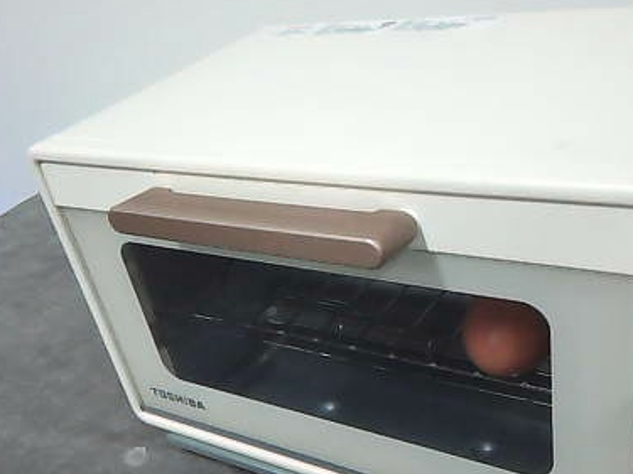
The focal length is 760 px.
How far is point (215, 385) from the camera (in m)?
0.416
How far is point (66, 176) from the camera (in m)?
0.363
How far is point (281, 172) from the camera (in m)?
0.293
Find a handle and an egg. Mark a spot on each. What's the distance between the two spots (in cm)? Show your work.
Handle: pixel (355, 238), depth ~ 25.8 cm
Egg: pixel (497, 348), depth ~ 29.1 cm
Gap in the image plane ~ 6.7 cm
Depth gap = 29.1 - 25.8 = 3.3 cm
Straight-line distance = sqrt(gap in the image plane**2 + depth gap**2) = sqrt(6.7**2 + 3.3**2) = 7.5 cm
